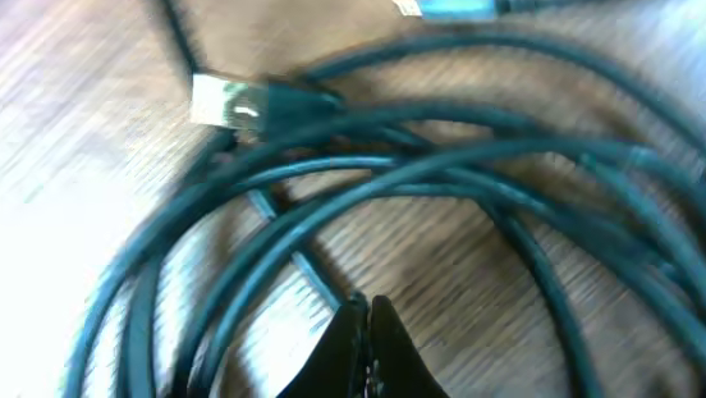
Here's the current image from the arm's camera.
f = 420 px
Q1. Work out how far left or right the metal plug seen at (233,101) is from the claw.
A1. 3.2 cm to the left

Q2. Along the line the hand is pointing, how far ahead of the fingertips does the metal plug seen at (233,101) lie?
A2. 2.4 cm

Q3. In the wrist camera, up or down from the end effector centerline, how far is the metal plug seen at (233,101)?
A3. 4.3 cm up

